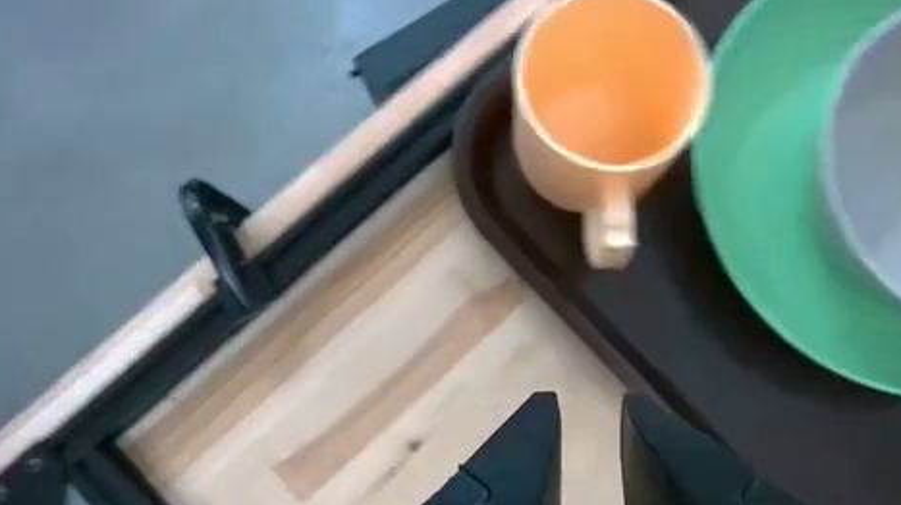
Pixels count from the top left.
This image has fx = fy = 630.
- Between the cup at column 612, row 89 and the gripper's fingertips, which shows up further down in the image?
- The gripper's fingertips.
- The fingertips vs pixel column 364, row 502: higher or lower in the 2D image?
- Higher.
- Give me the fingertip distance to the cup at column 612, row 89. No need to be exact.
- Approx. 10 inches.
